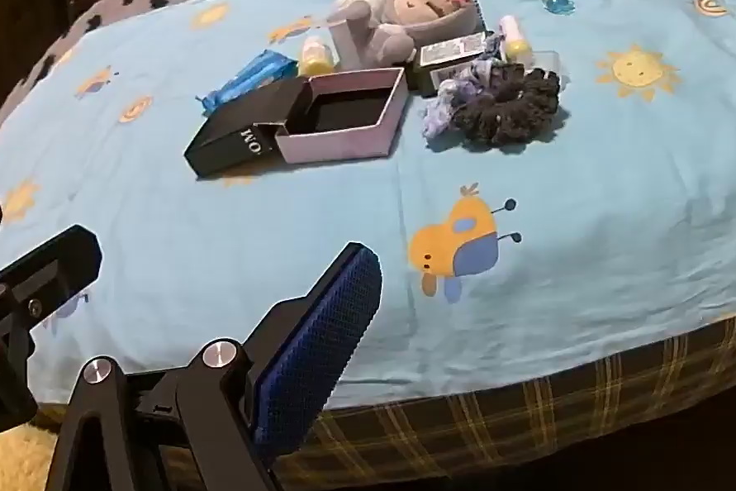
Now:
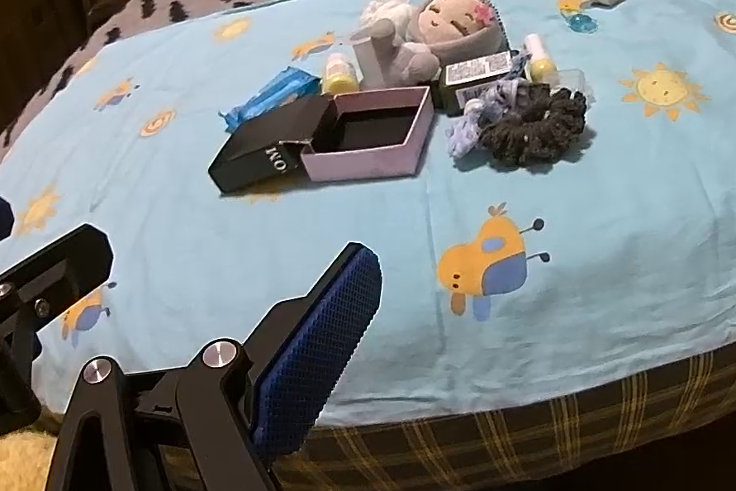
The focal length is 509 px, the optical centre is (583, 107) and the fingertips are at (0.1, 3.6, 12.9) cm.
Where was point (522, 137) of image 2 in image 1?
[495, 118]
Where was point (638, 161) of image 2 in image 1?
[610, 142]
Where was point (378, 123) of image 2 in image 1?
[352, 105]
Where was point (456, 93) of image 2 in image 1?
[430, 74]
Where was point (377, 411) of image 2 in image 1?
[349, 394]
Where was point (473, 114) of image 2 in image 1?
[446, 95]
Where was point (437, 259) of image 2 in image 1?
[408, 239]
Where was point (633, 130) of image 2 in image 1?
[606, 111]
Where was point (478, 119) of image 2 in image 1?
[451, 100]
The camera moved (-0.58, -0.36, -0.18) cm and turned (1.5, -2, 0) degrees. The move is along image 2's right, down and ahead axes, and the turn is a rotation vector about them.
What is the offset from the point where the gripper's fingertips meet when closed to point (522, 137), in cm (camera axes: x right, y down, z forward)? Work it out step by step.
Match in image 1: (495, 118)
Lens distortion: small
Corrected for the turn = (495, 118) rotated by (-1.5, 2, 0) degrees = (513, 131)
Parallax in x = 513 - 522 = -9 px, too small to triangulate
Depth ≈ 30.2 cm
Right of the camera = (x - centre x) × depth / focal length = (522 - 583) × 30.2 / 509 = -3.6 cm
Down from the camera = (y - centre y) × depth / focal length = (137 - 107) × 30.2 / 509 = 1.8 cm
Offset = (right, down, depth) - fingertips = (-3.6, 1.8, 30.2) - (0.1, 3.6, 12.9) = (-3.7, -1.8, 17.3) cm
If I closed now, would that point be between the fingertips? no
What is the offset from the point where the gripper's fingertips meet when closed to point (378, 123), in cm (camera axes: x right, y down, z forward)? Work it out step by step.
Match in image 1: (352, 105)
Lens distortion: too large to triangulate
Depth ≈ 34.5 cm
Right of the camera ≈ -14.8 cm
Down from the camera ≈ 1.2 cm
Offset = (right, down, depth) - fingertips = (-14.8, 1.2, 34.5) - (0.1, 3.6, 12.9) = (-14.9, -2.4, 21.6) cm
If I closed now, would that point be between the fingertips? no
